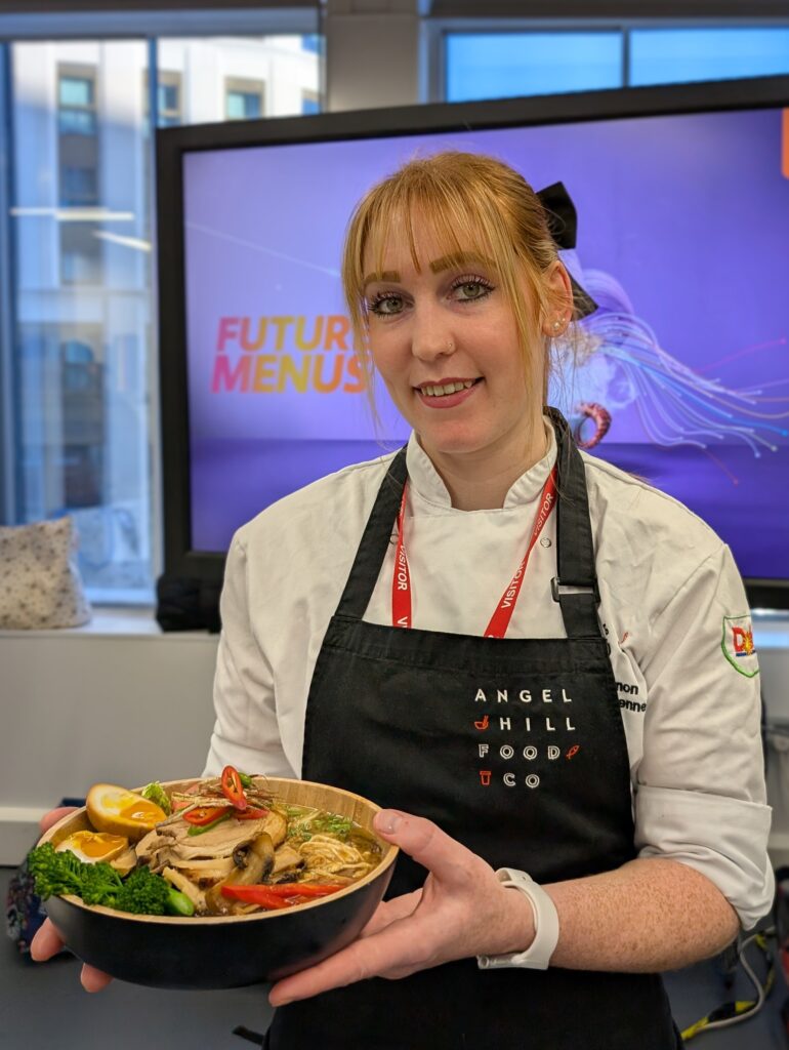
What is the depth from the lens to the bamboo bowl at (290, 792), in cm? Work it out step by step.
Opposite edges: (47, 907), (385, 891)
True span across the line of sight ≈ 20.9 cm
Span in pixels = √((385 - 47)² + (907 - 891)²) = 338 px
Focal length ≈ 730 px
Depth = focal length · true span / span in pixels = 730 · 20.9 / 338 = 45.1 cm
